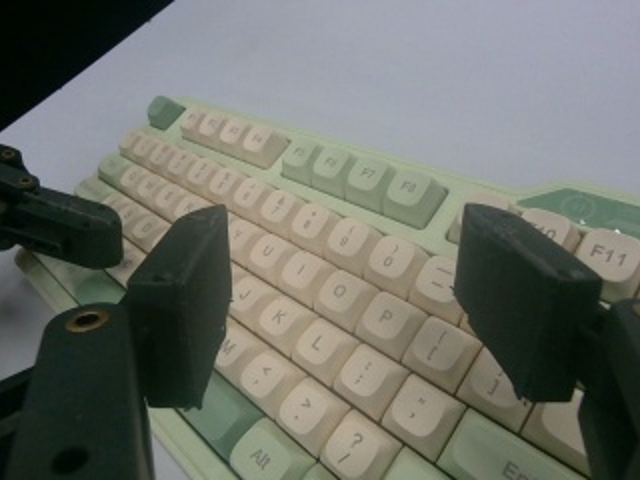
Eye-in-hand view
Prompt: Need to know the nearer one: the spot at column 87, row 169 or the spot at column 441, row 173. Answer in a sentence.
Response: In the comparison between the spot at column 87, row 169 and the spot at column 441, row 173, the closer to the camera is the spot at column 441, row 173.

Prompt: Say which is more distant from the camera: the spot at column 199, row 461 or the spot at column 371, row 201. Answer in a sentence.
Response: Between the spot at column 199, row 461 and the spot at column 371, row 201, the greater distance from the camera belongs to the spot at column 371, row 201.

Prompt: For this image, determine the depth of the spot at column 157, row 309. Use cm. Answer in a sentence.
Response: By my estimate, the spot at column 157, row 309 is 7.2 cm from the camera.

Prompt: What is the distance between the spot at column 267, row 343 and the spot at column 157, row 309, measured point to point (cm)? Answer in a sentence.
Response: As the crow flies, the spot at column 267, row 343 to the spot at column 157, row 309 is 8.6 cm.

